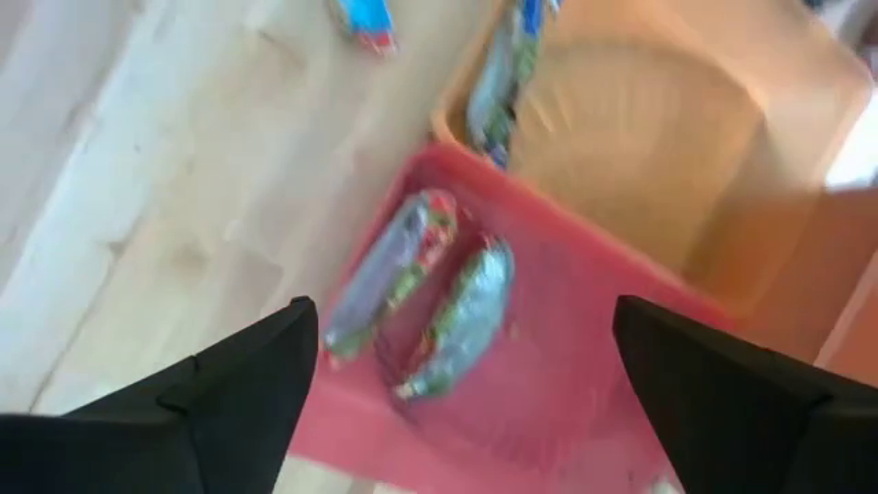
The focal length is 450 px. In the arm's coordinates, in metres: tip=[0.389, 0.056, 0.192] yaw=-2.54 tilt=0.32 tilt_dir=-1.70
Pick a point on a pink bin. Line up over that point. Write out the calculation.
Pink bin: pixel (550, 358)
Going straight down, the gripper lands at: (393, 242)
Error right in the picture ≈ 0.125 m
Error up in the picture ≈ -0.097 m
Picture right, in the arm's axes = (cos(yaw), sin(yaw)) = (cos(-2.54), sin(-2.54)) = (-0.824, -0.566)
Picture up, in the arm's axes = (-sin(yaw), cos(yaw)) = (0.566, -0.824)
Move = error right × picture right + error up × picture up = 0.125 × (-0.824, -0.566) + (-0.097) × (0.566, -0.824) = (-0.158, 0.009) m
Target = tip + move = (0.389, 0.056) + (-0.158, 0.009) = (0.231, 0.065) m
Length of the move = √((-0.158)² + 0.009²) = 0.158 m
Lined up before moving (within 0.02 m)? 0.158 ≥ 0.02, so no
